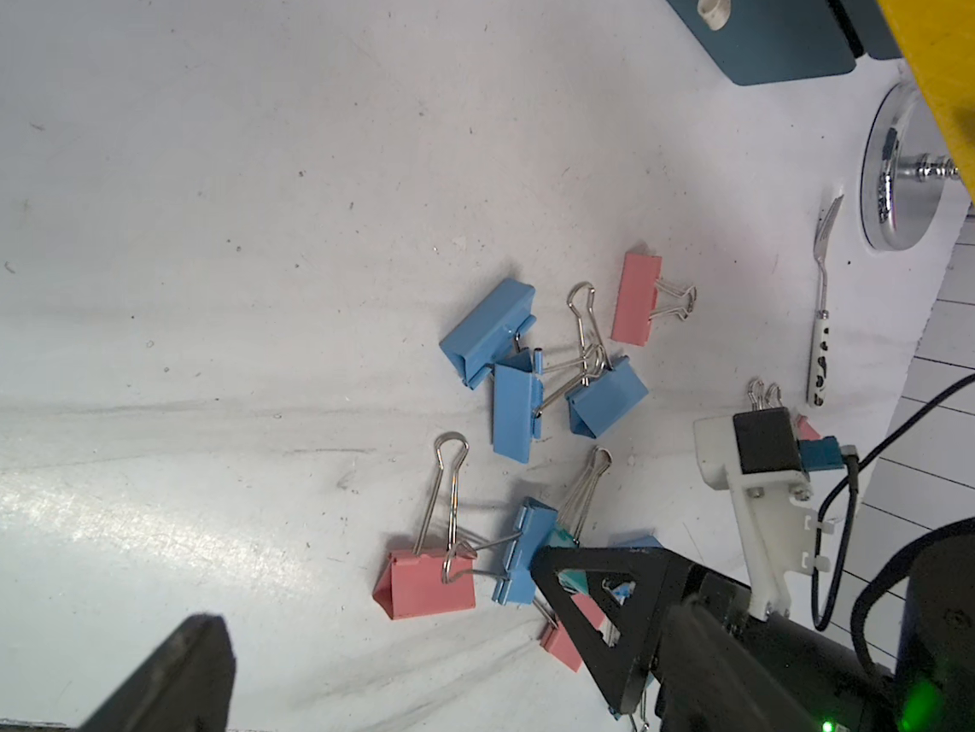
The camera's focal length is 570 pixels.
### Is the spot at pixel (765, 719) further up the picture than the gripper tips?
no

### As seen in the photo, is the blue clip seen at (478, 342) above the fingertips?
yes

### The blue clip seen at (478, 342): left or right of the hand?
right

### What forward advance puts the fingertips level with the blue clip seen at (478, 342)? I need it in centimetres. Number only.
17.5

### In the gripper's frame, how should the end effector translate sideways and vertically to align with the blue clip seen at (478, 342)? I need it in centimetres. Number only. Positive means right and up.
[2.4, -4.9]

